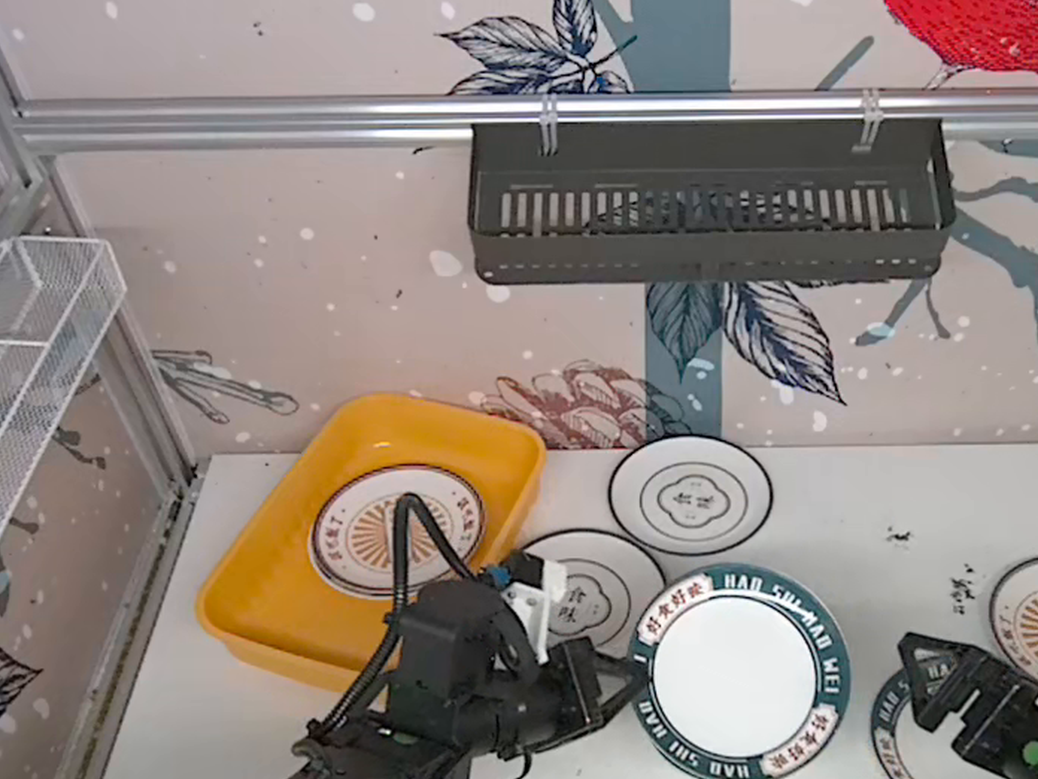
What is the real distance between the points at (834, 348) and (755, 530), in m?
0.219
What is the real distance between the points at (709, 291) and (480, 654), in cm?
55.7
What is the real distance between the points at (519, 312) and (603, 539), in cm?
25.3
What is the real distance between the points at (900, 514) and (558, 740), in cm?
54.0
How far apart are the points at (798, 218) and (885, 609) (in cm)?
40.0
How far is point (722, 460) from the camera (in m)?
1.221
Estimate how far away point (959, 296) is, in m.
1.120
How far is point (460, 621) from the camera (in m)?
0.687
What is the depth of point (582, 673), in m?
0.770
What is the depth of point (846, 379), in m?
1.203
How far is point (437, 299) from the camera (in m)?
1.115
